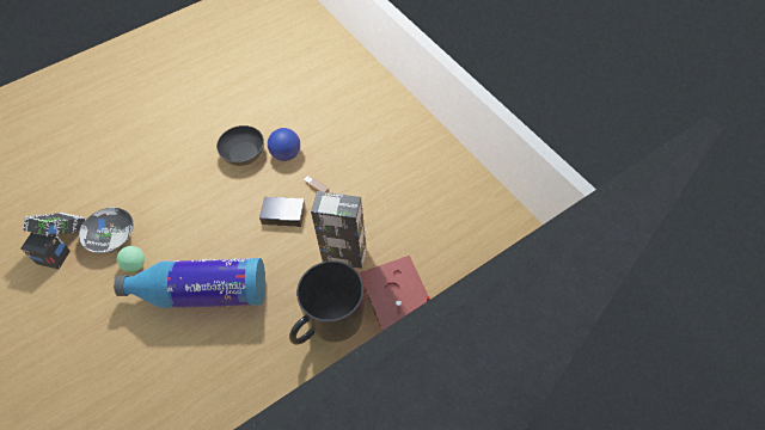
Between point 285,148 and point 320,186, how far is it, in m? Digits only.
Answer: 0.087
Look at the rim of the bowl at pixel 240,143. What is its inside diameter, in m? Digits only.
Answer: 0.078
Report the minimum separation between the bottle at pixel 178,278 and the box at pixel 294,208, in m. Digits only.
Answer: 0.085
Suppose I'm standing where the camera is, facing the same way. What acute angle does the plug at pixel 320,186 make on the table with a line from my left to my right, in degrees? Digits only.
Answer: 37
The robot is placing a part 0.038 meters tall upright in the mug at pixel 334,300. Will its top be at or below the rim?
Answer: yes
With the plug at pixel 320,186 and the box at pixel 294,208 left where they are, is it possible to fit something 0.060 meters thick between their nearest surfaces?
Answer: no
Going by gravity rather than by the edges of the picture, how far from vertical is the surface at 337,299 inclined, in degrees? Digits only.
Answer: 90
